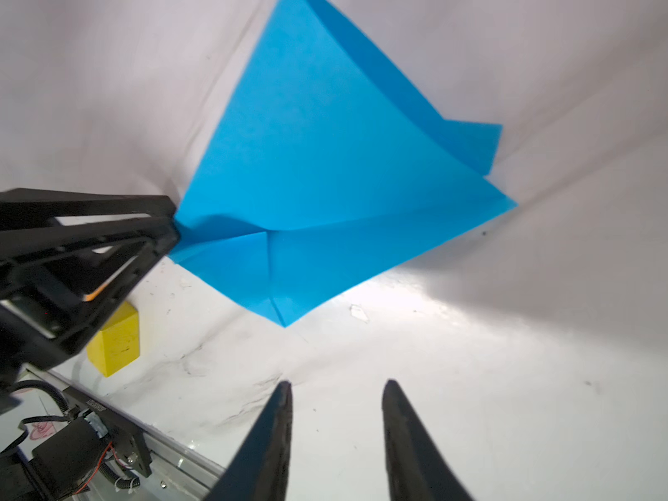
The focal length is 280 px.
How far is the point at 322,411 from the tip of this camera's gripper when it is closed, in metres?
0.096

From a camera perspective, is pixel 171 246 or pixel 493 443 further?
pixel 171 246

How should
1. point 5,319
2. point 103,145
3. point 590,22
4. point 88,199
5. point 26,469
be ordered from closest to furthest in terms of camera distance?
point 590,22 → point 5,319 → point 88,199 → point 103,145 → point 26,469

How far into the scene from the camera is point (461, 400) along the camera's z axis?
13.1cm

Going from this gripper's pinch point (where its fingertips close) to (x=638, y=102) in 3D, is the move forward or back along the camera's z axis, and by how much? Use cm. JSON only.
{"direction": "back", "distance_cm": 2.2}

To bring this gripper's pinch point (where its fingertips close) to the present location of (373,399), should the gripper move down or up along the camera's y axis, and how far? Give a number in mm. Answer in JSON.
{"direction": "down", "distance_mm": 30}

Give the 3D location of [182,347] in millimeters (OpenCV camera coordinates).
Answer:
(-127, 76, 239)

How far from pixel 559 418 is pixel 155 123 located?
24.2 cm

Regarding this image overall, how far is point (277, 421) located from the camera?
0.076m

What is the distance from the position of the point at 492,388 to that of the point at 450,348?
0.073 ft

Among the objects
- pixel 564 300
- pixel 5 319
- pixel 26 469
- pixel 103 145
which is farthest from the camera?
pixel 26 469

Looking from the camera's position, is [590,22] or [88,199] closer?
[590,22]

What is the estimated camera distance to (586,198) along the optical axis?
0.086m

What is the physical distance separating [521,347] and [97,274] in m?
0.231

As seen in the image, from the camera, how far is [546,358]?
10.7 cm

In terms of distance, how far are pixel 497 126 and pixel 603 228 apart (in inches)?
1.74

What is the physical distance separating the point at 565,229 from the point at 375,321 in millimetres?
83

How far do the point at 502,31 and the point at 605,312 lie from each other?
9.2cm

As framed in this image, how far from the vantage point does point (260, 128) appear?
116 mm

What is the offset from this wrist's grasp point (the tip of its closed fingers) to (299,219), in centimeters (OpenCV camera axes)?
(-1.6, -5.9, 3.2)

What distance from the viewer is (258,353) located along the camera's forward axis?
0.192 metres

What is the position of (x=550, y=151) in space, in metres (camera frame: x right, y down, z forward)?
(0.068, -0.029, 0.086)

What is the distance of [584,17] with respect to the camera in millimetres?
73

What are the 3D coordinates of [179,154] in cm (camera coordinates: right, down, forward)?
(-9.1, -5.3, 16.2)

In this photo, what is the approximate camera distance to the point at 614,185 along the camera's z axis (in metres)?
0.082

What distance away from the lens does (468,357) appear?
122 millimetres

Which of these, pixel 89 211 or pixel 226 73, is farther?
pixel 89 211
